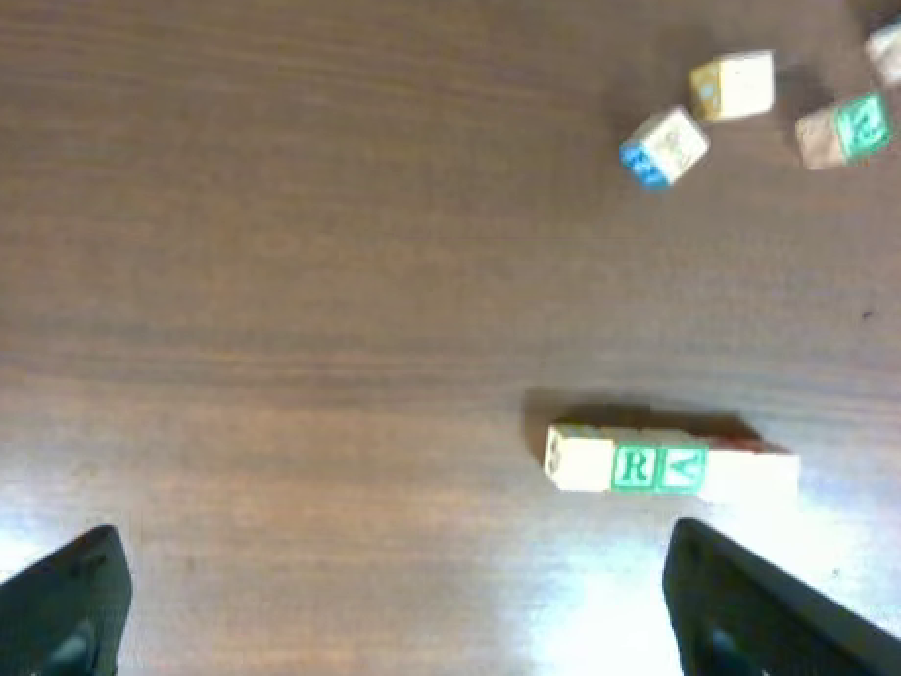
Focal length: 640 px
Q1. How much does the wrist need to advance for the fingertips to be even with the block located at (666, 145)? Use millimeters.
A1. Roughly 293 mm.

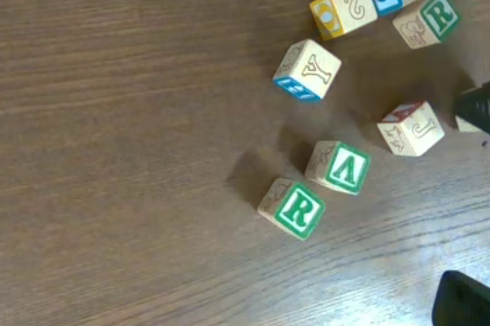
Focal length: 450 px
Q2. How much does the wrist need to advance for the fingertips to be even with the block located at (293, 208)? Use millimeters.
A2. Roughly 183 mm.

